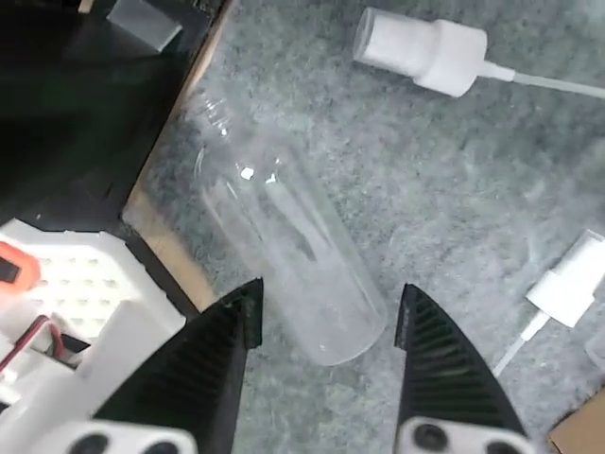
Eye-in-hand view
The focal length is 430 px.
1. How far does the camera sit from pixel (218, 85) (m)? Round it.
~0.16 m
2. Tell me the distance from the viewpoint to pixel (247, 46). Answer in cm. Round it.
~16 cm
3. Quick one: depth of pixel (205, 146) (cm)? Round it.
~17 cm
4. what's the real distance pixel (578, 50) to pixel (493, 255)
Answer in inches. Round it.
~4 in
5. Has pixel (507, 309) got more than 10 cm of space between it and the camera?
yes
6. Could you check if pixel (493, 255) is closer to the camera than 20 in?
yes
